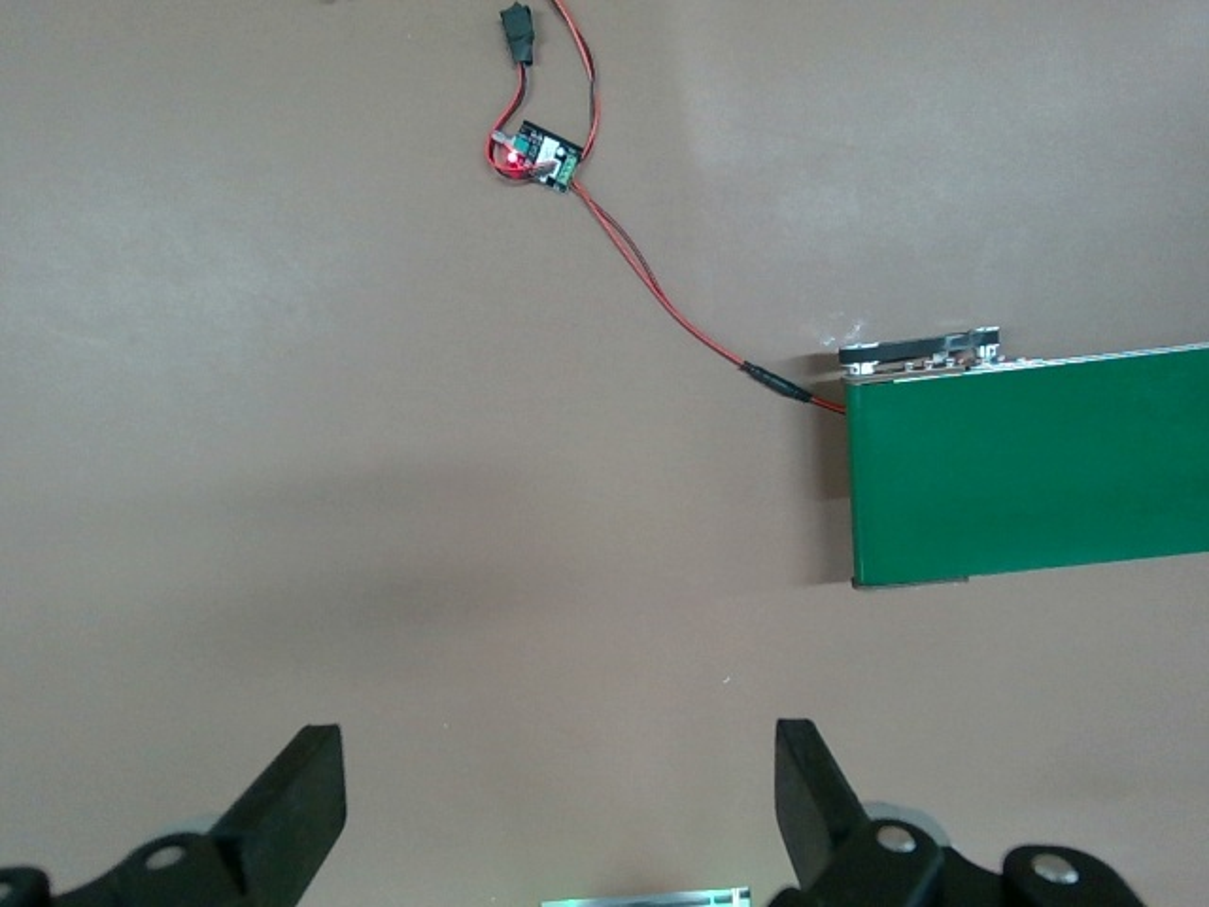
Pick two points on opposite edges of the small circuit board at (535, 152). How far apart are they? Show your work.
Real span: about 5.0 cm
Edge pixels: (512, 141), (573, 171)
Apparent span = sqrt((573 - 512)^2 + (171 - 141)^2) = 68 px
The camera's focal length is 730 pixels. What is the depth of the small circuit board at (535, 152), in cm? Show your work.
Depth = focal length * real span / apparent span = 730 * 5.0 / 68 = 53.7 cm
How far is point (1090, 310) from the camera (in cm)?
55.9
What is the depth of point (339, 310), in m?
0.572
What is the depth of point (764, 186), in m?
0.547
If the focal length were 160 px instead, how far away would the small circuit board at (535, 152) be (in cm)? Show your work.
Depth = focal length * real span / apparent span = 160 * 5.0 / 68 = 11.8 cm
